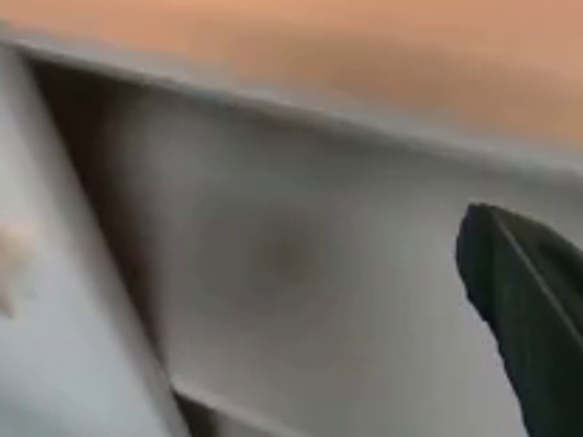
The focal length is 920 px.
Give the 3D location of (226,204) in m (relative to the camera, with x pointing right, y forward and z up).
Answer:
(-0.046, 0.642, 0.010)

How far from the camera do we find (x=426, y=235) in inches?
24.43

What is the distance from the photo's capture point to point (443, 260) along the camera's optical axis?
606 millimetres

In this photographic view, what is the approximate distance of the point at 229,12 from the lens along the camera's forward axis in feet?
0.708

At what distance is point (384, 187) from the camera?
0.643 m

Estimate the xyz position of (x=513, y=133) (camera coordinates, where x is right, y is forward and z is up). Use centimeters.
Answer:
(4.3, 20.5, 1.7)

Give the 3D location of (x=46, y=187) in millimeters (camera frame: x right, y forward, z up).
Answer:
(-95, 353, 13)

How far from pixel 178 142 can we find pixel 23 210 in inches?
11.74

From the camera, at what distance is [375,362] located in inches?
22.61

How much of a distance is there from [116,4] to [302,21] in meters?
0.045

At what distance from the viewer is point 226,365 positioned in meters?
0.579

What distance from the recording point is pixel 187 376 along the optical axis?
0.577 m

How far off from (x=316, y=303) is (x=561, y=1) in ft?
1.318

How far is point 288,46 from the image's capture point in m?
0.212

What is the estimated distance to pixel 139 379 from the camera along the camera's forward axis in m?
0.508

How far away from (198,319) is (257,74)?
15.70 inches
